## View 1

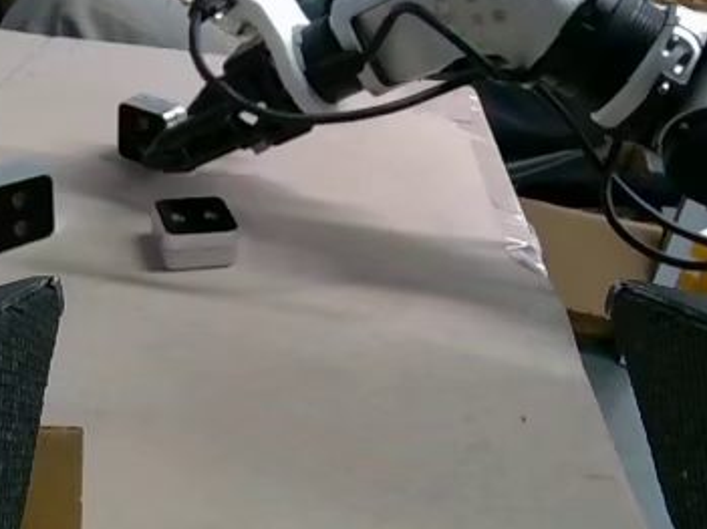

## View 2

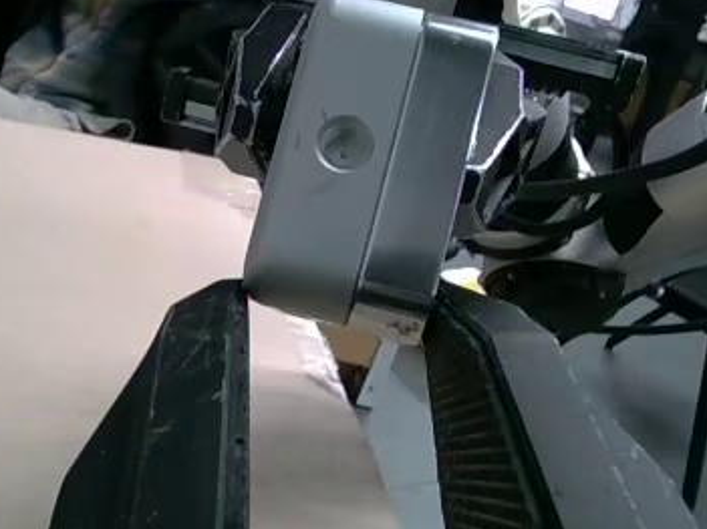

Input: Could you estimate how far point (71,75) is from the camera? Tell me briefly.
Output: Looks like 36.3 inches.
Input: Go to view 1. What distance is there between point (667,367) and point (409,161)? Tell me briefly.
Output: It's about 18.9 inches.
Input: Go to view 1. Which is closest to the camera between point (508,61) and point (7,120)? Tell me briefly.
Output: Should be point (508,61).
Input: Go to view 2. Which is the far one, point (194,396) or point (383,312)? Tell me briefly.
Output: Point (383,312) is farther.
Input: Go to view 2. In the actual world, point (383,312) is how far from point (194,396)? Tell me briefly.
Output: My estimate is 1.2 inches.
